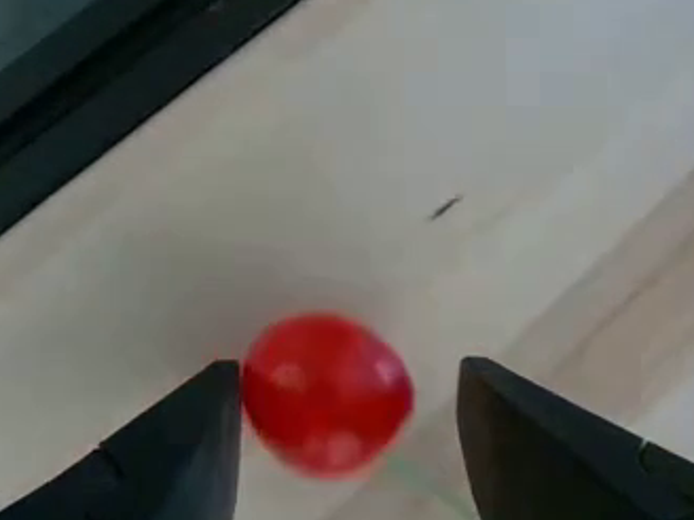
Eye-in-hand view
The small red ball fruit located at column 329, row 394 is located 1 cm from the end effector's fingertips.
